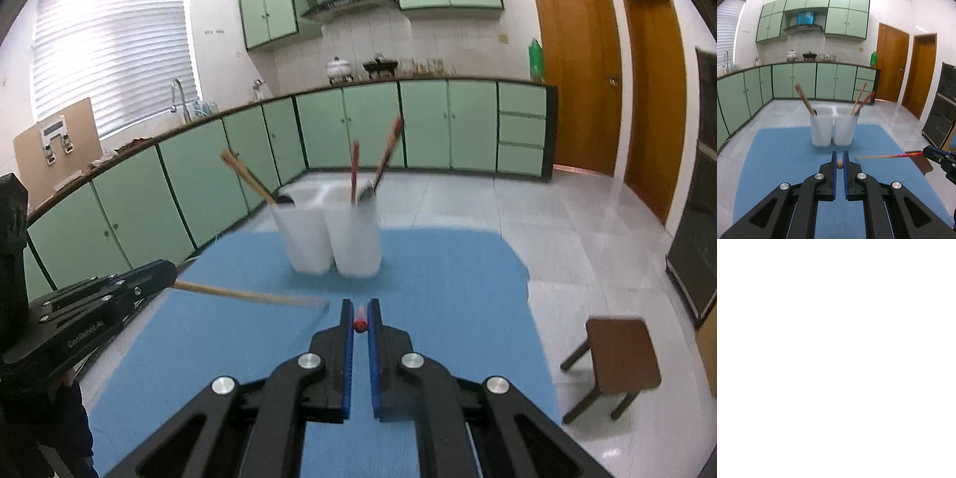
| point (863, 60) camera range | 2.23 m |
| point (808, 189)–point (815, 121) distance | 0.26 m |
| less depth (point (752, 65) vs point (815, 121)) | Point (815, 121) |
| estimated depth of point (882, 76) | 2.41 m |
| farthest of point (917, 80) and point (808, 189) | Point (917, 80) |
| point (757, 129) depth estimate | 1.18 m |
